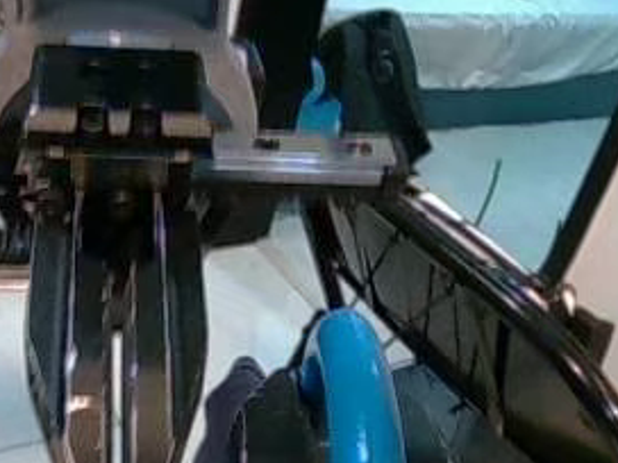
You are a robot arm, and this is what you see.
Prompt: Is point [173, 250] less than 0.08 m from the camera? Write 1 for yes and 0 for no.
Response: 0

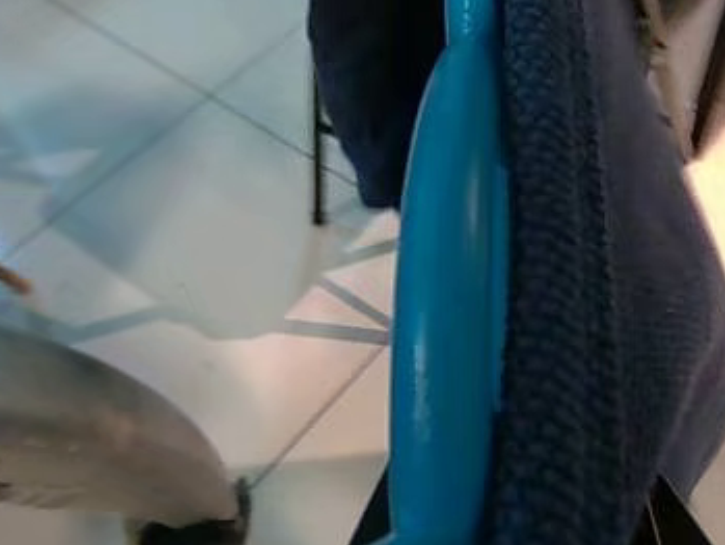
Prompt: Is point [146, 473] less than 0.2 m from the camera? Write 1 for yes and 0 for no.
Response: 0

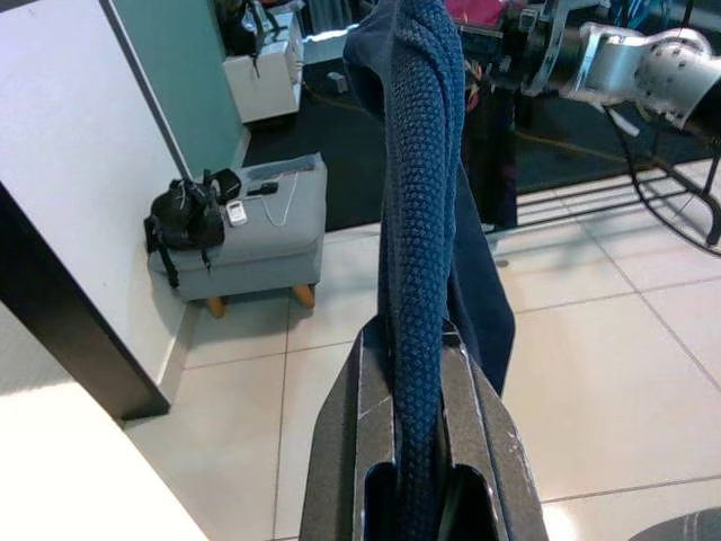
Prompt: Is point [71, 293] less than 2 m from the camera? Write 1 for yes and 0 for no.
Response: 1

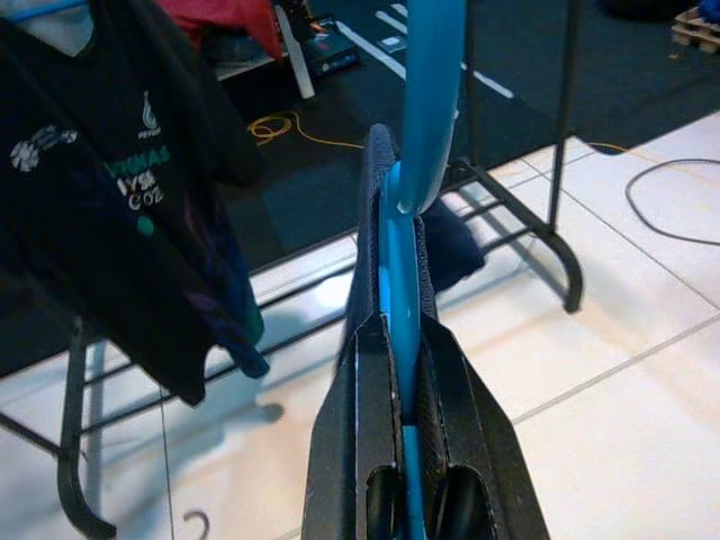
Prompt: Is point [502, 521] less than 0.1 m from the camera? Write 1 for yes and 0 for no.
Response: 1

